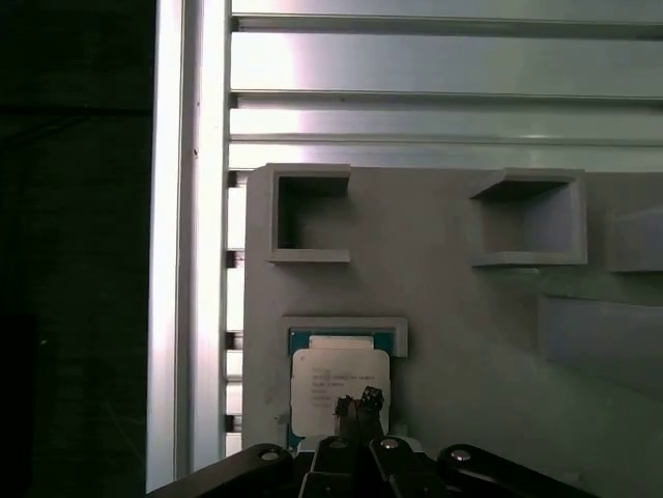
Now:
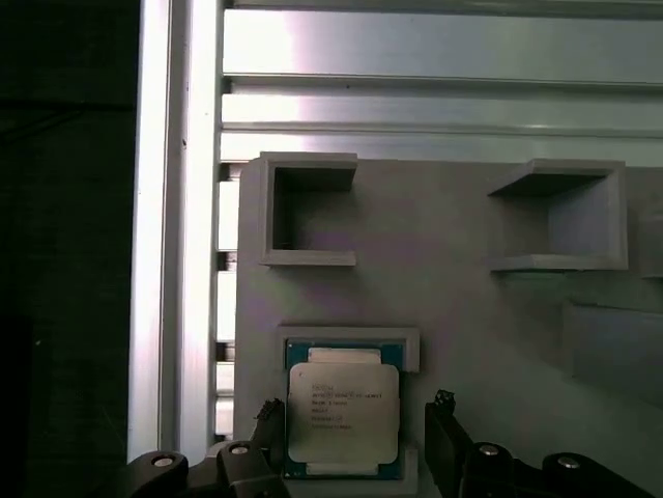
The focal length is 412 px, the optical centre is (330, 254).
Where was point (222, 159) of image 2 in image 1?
[230, 167]
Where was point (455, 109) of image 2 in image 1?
[440, 121]
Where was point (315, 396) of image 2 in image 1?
[315, 378]
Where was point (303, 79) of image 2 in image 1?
[303, 94]
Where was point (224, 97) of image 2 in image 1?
[231, 111]
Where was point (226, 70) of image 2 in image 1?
[233, 87]
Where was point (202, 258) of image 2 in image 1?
[213, 257]
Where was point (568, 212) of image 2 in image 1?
[539, 213]
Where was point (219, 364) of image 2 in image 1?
[228, 352]
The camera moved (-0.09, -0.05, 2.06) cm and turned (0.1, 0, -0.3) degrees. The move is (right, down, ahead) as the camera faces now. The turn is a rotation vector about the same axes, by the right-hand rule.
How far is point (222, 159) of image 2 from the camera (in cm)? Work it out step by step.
Same point in image 1: (230, 167)
Lens distortion: small
Without the rotation = (230, 167) rotated by (-0.1, 0, 0.3) degrees = (230, 167)
Disparity in x = 230 - 222 = 8 px, too small to triangulate
Depth by eye: about 18.5 cm
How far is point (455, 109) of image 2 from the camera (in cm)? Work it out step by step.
Same point in image 1: (440, 121)
Lens distortion: small
Without the rotation = (440, 121) rotated by (-0.1, 0, 0.3) degrees = (441, 122)
Disparity in x = 441 - 455 = -14 px
Pixels from centre = 441 - 330 = 111 px
Depth = (focal length * move right - pixels from centre * move ahead) / disparity = (412 * (-0.09) - 111 * 2.06) / (-14) = (-37.08 - 228.66) / (-14) = -265.74 / (-14) = 19.0 cm
